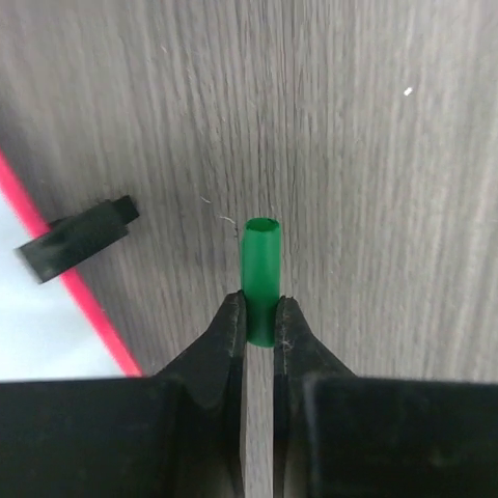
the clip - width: 1.4cm
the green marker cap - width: 1.2cm
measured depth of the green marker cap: 13.3cm
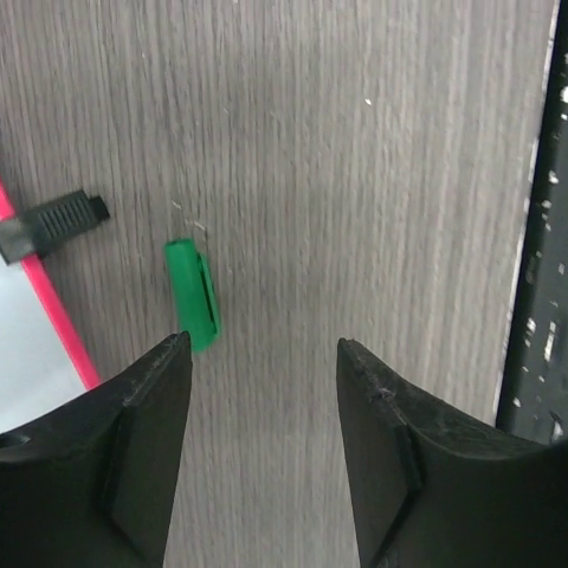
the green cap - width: 1.5cm
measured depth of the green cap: 18.7cm
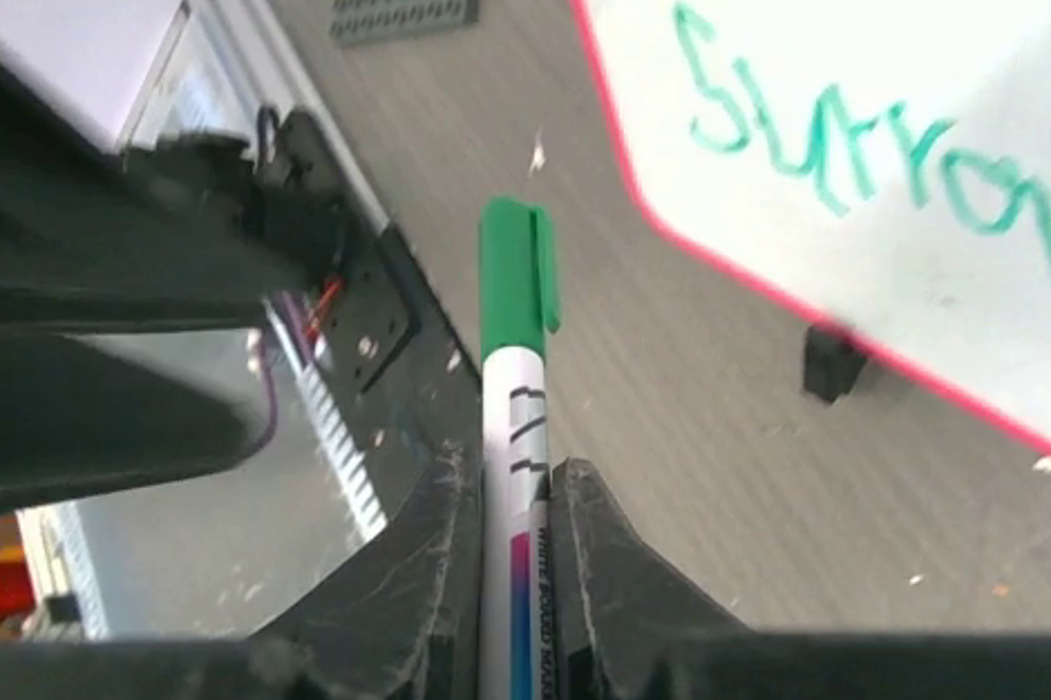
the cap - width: 1.3cm
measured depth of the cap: 17.1cm
